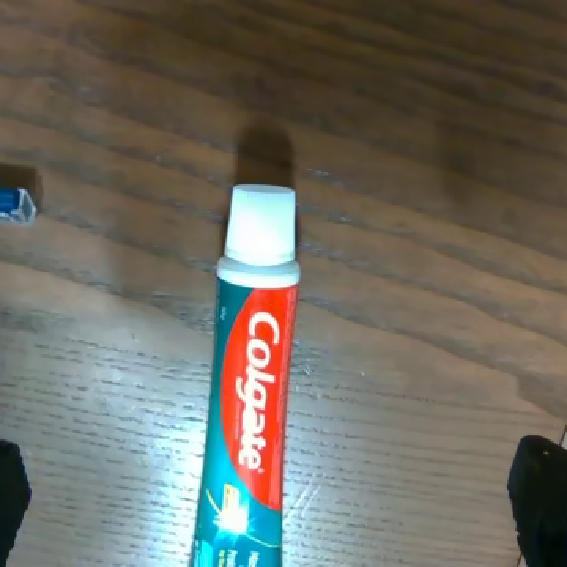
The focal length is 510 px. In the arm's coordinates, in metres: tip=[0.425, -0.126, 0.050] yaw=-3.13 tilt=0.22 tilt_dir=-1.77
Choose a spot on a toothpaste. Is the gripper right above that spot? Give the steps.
Toothpaste: at (255, 378)
Where the gripper would land: (245, 380)
Offset right in the image ~ 0.003 m
Offset up in the image ~ 0.001 m
Image right, in the arm's axes = (cos(yaw), sin(yaw)) = (cos(-3.13), sin(-3.13)) = (-1.000, -0.012)
Image up, in the arm's axes = (-sin(yaw), cos(yaw)) = (0.012, -1.000)
Move = offset right * image right + offset up * image up = 0.003 * (-1.000, -0.012) + 0.001 * (0.012, -1.000) = (-0.003, -0.001) m
New position = tip + move = (0.425, -0.126) + (-0.003, -0.001) = (0.422, -0.127) m
Length of the move = sqrt((-0.003)**2 + (-0.001)**2) = 0.003 m
Lined up (within 0.02 m)? 0.003 < 0.02, so yes
